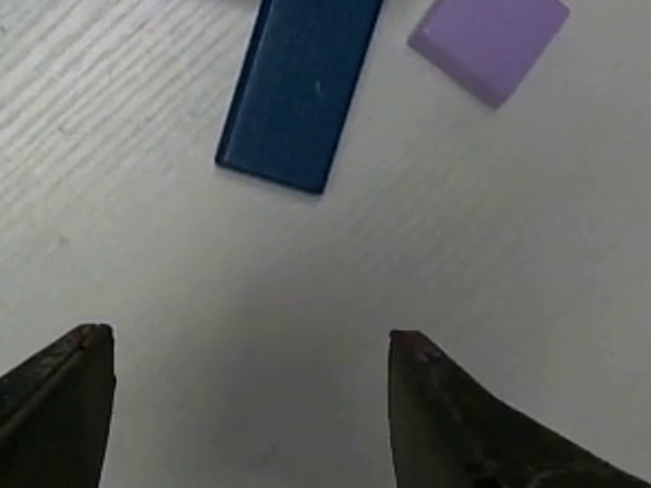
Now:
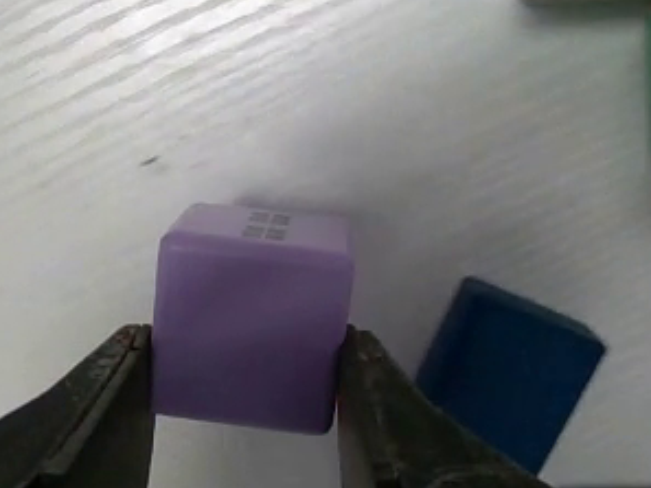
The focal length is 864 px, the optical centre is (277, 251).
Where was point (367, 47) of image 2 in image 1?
out of view
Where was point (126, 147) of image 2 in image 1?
out of view
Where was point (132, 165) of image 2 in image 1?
out of view
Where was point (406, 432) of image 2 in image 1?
on the gripper
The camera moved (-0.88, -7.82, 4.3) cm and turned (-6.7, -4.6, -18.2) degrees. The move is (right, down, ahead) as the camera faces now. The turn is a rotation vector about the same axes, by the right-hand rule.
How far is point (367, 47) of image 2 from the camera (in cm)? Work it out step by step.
Match in image 1: out of view, so can't triangulate
Depth by eye ≈ 17.3 cm
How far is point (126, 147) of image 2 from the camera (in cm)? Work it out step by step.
Match in image 1: out of view, so can't triangulate
Depth by eye ≈ 18.1 cm
